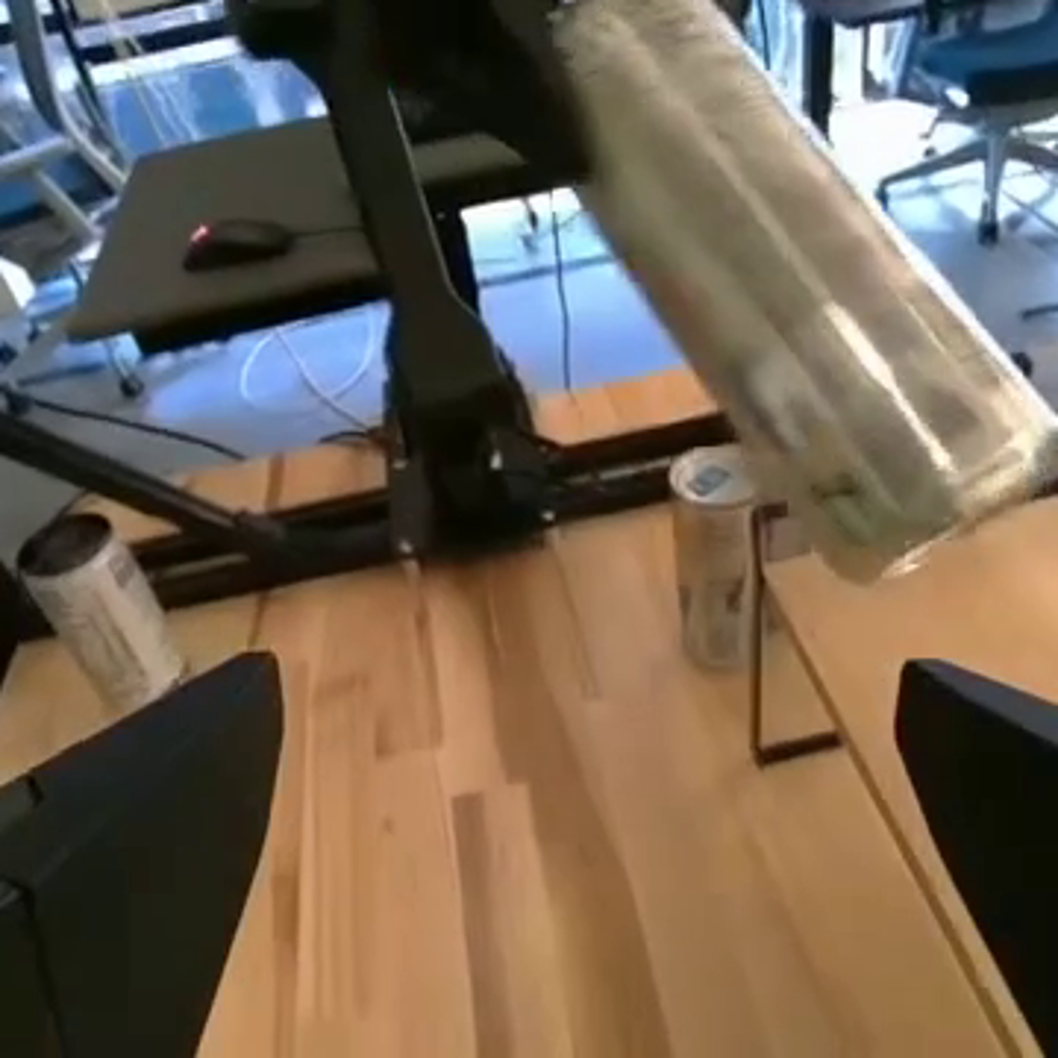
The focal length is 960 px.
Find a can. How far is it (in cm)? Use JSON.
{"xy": [77, 568], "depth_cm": 52.0}
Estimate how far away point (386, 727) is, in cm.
60.3
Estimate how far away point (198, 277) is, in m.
1.050
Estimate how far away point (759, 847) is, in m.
0.499
